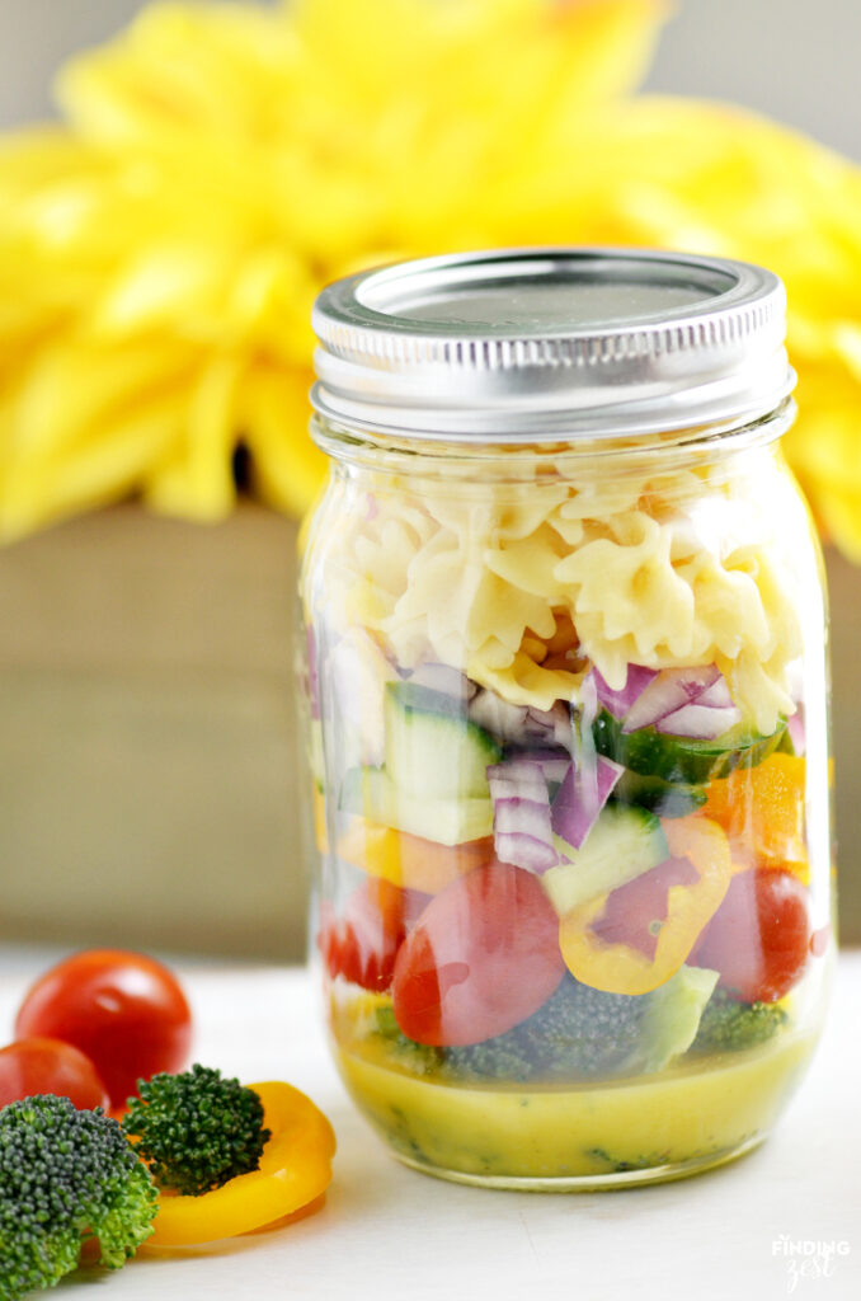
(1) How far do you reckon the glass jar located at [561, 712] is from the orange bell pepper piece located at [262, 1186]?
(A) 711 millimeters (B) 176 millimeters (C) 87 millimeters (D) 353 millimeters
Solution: C
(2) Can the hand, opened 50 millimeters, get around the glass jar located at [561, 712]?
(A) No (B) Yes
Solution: A
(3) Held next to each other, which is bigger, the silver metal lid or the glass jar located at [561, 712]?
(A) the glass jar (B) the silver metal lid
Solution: A
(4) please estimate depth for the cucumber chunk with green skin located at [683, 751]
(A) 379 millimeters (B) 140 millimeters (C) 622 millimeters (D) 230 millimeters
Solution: A
